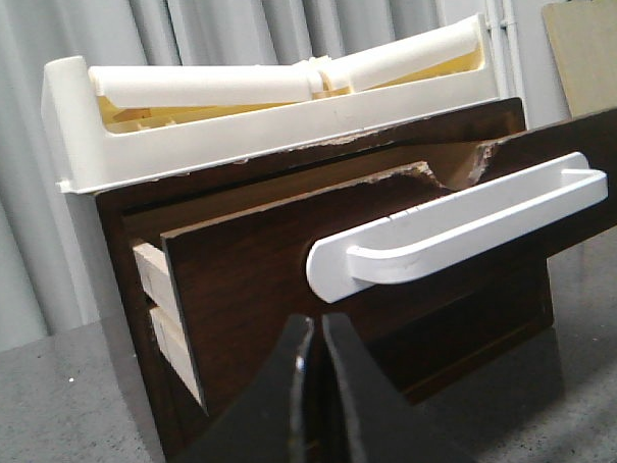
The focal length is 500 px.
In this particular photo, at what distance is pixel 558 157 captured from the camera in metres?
0.30

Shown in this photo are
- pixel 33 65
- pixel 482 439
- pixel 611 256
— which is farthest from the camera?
pixel 33 65

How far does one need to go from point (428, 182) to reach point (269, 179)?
4.29 inches

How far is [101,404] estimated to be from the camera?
509mm

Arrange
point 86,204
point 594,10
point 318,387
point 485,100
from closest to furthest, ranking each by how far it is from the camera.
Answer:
point 318,387
point 86,204
point 485,100
point 594,10

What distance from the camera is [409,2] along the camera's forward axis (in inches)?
40.33

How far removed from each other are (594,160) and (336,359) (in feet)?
0.98

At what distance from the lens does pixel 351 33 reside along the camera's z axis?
3.215 feet

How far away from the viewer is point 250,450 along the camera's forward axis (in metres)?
0.06

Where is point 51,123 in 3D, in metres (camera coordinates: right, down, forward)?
(-0.157, -0.066, 0.310)

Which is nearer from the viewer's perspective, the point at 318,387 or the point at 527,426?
the point at 318,387

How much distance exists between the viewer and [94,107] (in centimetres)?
27.1

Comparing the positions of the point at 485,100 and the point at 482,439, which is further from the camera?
the point at 485,100

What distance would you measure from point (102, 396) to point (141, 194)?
0.33m

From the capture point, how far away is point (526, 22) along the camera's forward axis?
118.4 cm

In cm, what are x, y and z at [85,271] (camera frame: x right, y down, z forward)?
(-33.8, 6.0, 77.5)

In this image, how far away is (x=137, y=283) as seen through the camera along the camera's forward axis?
277 mm

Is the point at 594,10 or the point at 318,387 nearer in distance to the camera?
the point at 318,387

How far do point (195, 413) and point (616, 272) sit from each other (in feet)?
1.50

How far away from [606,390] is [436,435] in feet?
1.16

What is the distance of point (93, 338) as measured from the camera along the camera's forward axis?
2.338 feet

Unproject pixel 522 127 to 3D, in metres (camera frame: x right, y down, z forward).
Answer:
(0.181, -0.087, 0.421)

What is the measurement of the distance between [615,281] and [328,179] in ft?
1.15
